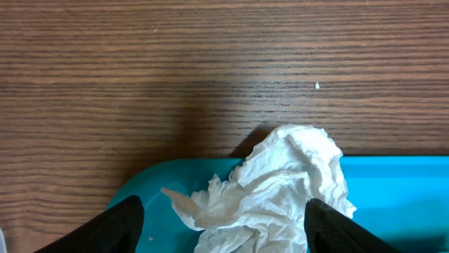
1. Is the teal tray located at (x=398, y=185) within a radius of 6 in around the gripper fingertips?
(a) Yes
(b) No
a
